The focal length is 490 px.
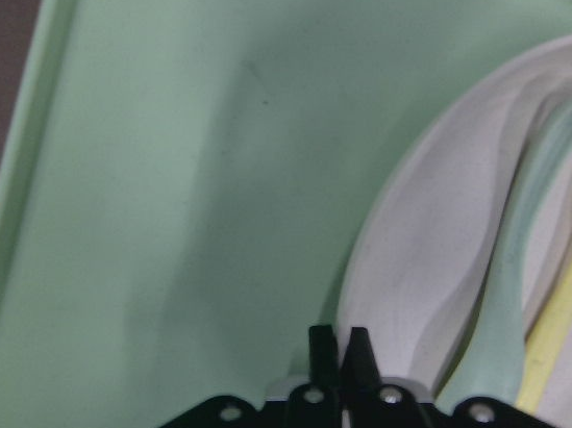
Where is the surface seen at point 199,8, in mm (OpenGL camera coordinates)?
(-28, 68, -159)

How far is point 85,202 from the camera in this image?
0.517 ft

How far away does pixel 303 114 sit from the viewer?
178mm

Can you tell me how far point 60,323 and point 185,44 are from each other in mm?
100

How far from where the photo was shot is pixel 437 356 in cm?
21.5

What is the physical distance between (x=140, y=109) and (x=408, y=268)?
0.122 meters

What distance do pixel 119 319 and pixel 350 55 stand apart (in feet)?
0.411

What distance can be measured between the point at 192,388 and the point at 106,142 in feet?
0.306

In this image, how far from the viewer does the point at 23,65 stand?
5.70 inches

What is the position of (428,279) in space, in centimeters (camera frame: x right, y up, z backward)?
(6.1, -2.8, -20.8)

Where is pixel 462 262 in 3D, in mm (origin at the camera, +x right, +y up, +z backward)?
(77, -21, -212)

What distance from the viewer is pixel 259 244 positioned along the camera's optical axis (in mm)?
181

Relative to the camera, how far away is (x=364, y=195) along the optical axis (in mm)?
192

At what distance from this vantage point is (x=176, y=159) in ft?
0.542

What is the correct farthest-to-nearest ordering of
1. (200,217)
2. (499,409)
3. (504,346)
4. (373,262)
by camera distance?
(504,346)
(373,262)
(200,217)
(499,409)

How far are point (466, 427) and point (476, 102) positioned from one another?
13.9 centimetres

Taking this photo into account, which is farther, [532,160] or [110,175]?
[532,160]

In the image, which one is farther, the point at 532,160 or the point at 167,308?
the point at 532,160

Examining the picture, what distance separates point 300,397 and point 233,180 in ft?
0.283

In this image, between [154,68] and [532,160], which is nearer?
[154,68]

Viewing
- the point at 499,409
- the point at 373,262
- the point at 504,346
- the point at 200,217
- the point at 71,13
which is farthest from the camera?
the point at 504,346

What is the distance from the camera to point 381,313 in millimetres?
201

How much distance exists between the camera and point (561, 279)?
0.761 ft
